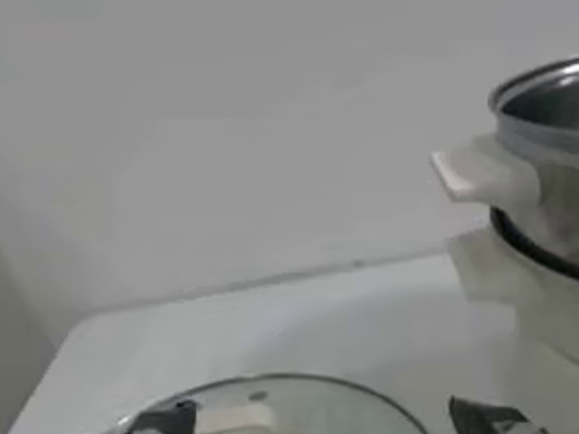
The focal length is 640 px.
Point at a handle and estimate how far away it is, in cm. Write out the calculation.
Location: (486, 174)
Opposite edges: (450, 195), (521, 160)
Span in pixels = √((521 − 450)² + (195 − 160)²) = 79 px
Actual span ≈ 4.1 cm
Distance = focal length × actual span ÷ span in pixels = 640 × 4.1 ÷ 79 = 33.2 cm
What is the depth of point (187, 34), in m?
0.638
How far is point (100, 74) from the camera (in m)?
0.653
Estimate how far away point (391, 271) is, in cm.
70.8
